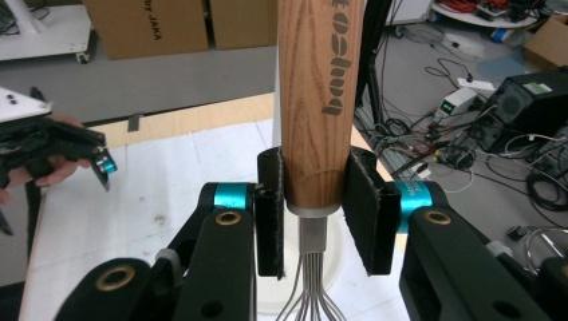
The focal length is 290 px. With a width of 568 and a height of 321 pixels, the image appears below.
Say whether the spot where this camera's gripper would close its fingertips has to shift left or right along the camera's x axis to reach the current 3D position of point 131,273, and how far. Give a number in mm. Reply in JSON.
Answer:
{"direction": "left", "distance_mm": 37}

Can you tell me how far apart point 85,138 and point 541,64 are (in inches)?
105.73

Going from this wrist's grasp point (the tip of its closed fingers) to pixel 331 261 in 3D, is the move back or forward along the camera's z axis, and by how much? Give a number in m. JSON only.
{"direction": "forward", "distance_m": 0.297}

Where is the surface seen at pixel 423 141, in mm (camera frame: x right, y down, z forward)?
(717, -97, 1482)

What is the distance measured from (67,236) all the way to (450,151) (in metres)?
1.535

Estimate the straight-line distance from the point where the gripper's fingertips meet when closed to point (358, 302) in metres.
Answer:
0.341

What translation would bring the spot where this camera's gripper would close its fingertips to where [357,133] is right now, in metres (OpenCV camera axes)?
(0.149, -0.065, 0.513)

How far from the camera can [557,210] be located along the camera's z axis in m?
1.284

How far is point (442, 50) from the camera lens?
83.92 inches

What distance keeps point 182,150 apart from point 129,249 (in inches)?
7.74

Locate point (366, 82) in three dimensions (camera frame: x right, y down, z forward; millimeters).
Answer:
(421, -396, 1478)

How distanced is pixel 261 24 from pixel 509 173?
162.4 centimetres

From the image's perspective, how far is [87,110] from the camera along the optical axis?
1.486 m

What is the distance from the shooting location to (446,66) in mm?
1993

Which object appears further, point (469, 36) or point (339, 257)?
point (469, 36)

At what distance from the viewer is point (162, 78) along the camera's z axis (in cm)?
169.0

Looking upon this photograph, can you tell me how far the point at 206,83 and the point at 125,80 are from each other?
464mm

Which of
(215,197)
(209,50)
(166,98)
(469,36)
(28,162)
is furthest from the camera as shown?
(469,36)

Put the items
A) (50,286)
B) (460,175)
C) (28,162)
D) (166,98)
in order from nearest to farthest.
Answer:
(28,162)
(50,286)
(460,175)
(166,98)

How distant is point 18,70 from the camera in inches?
65.56

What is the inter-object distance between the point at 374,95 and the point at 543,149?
81.7 centimetres

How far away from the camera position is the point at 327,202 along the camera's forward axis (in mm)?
97

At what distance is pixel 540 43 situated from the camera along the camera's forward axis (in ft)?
6.535

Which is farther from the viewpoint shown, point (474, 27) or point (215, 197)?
point (474, 27)

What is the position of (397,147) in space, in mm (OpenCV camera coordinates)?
(562, -61, 1439)

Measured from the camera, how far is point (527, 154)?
143.9 centimetres

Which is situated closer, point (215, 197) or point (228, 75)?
point (215, 197)
